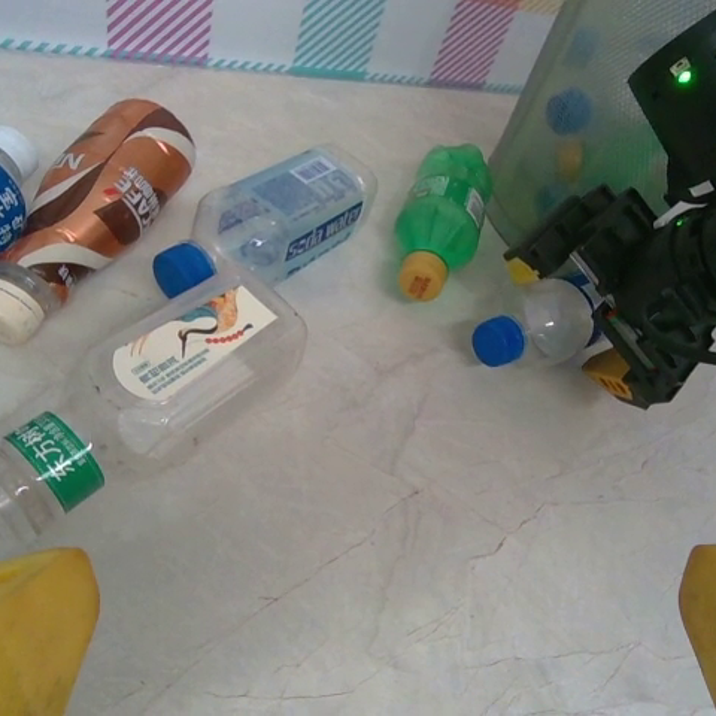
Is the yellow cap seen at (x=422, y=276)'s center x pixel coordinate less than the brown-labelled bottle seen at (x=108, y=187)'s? no
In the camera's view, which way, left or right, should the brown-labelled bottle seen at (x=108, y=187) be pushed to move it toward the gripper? right
